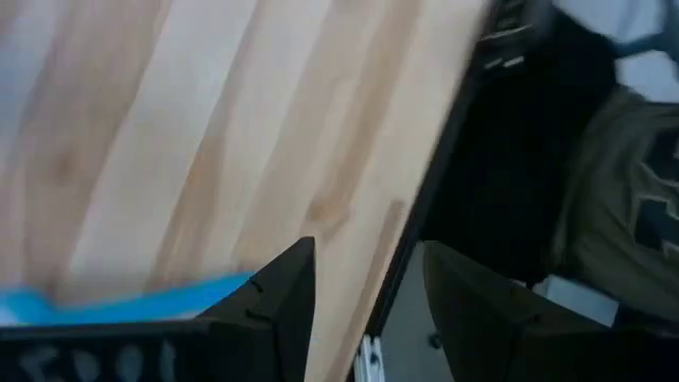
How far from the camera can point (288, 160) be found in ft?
0.85

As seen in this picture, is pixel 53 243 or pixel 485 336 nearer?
pixel 485 336

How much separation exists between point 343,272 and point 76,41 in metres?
0.24

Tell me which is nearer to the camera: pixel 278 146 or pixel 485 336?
pixel 485 336

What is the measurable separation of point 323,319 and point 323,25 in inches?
9.41

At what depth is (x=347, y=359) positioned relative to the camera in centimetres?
32.0

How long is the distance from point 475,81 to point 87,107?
308 millimetres

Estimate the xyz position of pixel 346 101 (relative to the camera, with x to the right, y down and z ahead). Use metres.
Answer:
(0.003, -0.074, 0.274)

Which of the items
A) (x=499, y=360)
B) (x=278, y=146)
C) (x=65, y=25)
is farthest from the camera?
(x=278, y=146)

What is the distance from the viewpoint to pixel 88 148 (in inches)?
7.85

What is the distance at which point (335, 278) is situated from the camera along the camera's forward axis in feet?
0.98

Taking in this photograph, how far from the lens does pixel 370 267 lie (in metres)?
0.32

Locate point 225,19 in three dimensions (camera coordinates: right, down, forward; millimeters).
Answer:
(-76, -114, 223)

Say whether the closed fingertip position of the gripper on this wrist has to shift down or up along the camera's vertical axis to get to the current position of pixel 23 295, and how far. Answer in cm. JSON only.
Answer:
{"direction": "down", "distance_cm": 3.6}

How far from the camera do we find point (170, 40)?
0.21 meters

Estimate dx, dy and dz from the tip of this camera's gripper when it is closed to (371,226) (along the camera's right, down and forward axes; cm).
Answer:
(1.6, 0.9, 19.7)

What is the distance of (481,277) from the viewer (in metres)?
0.08

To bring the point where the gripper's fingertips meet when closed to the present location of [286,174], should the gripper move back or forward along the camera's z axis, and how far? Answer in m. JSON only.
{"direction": "forward", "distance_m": 0.151}

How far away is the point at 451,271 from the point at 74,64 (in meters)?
0.23

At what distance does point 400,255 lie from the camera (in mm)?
327

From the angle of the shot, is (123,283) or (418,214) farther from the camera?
(418,214)

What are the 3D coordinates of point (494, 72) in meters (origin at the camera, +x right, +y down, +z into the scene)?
(0.139, -0.111, 0.312)

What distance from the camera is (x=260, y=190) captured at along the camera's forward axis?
0.25 m

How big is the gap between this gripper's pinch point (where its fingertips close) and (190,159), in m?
0.17

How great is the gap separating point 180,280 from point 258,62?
0.526 feet

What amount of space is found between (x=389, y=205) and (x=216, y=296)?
16.3 centimetres

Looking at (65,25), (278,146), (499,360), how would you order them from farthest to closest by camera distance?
(278,146) > (65,25) > (499,360)
